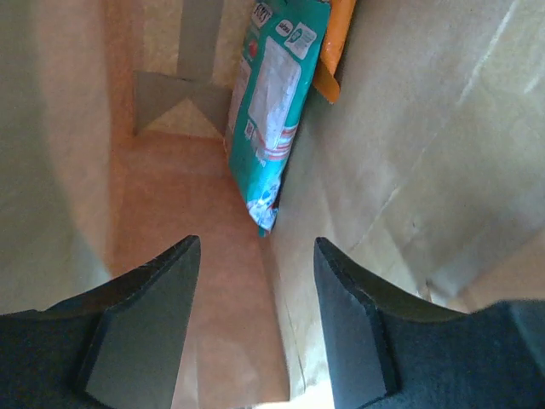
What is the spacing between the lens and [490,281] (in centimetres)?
11.1

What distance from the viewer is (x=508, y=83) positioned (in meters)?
0.103

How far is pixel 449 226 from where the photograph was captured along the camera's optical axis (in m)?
0.126

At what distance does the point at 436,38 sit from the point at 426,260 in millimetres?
88

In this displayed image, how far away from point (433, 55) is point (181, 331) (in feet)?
0.467

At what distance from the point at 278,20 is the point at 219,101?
5.54 inches

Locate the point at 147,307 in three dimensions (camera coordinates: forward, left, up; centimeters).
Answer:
(8.6, 3.2, -2.7)

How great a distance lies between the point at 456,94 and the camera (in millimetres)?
120

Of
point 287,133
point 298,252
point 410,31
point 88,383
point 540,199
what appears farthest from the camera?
point 298,252

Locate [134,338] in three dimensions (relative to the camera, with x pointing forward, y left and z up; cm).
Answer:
(7.8, 3.2, -3.2)

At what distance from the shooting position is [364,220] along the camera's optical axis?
0.558ft

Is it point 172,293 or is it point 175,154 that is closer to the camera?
point 172,293

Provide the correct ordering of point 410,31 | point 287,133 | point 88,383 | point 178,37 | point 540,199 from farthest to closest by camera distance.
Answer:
point 178,37, point 287,133, point 410,31, point 540,199, point 88,383

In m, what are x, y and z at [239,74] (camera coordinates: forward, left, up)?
(0.288, 0.027, 0.111)

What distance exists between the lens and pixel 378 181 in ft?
0.522

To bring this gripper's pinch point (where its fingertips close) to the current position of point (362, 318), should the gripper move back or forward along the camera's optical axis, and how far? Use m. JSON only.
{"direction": "back", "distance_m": 0.075}

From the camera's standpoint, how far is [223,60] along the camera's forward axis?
318 mm

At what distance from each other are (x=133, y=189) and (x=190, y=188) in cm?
5.2

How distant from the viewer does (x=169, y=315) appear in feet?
0.344

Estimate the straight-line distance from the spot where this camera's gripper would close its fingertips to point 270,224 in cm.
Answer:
12.1

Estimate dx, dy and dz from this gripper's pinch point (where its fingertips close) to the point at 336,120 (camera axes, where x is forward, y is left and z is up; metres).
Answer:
(0.041, -0.045, 0.067)

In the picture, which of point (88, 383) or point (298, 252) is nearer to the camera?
point (88, 383)

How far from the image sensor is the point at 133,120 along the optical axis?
0.340 metres

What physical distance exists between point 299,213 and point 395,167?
0.096 meters

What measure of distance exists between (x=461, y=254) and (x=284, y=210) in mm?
148

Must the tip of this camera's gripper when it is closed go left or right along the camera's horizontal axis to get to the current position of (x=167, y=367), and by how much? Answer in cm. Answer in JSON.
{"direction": "left", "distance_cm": 2.6}

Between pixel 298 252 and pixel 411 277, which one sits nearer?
pixel 411 277
